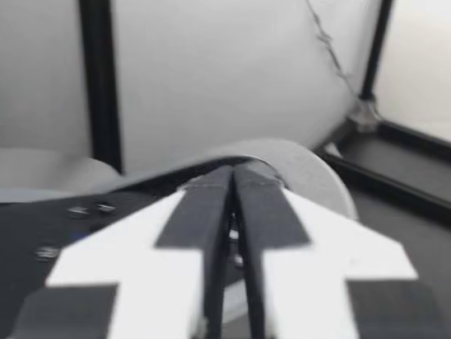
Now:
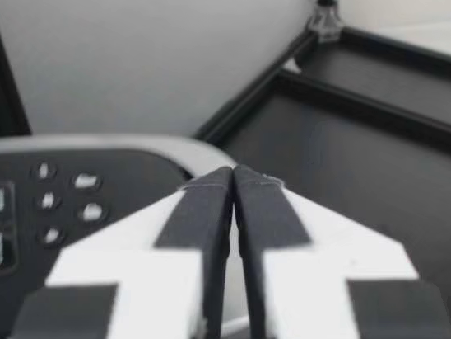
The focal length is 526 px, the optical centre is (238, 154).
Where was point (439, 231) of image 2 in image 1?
out of view
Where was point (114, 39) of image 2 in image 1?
[195, 110]
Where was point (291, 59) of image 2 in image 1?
[333, 145]
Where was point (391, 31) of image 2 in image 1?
[423, 128]
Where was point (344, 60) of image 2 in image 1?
[380, 150]
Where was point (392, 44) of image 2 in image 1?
[425, 140]
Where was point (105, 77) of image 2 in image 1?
[182, 141]
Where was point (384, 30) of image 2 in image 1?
[417, 126]
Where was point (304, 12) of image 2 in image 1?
[345, 104]
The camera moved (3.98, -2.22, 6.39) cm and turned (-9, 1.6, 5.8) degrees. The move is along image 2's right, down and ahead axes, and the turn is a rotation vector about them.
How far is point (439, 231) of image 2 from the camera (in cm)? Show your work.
Match in image 1: out of view, so can't triangulate
Depth by eye: about 54.5 cm
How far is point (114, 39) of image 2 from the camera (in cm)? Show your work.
Match in image 1: (195, 110)
Lens distortion: small
Without the rotation = (195, 110) rotated by (9, -1.6, -5.8) degrees = (170, 30)
Parallax in x = 170 - 114 = 56 px
Pixels from centre = 170 - 238 = -68 px
Depth = (focal length * move right - pixels from centre * move ahead) / parallax = (526 * 3.98 - (-68) * 6.39) / 56 = (2093.48 - (-434.52)) / 56 = 2528 / 56 = 45.1 cm
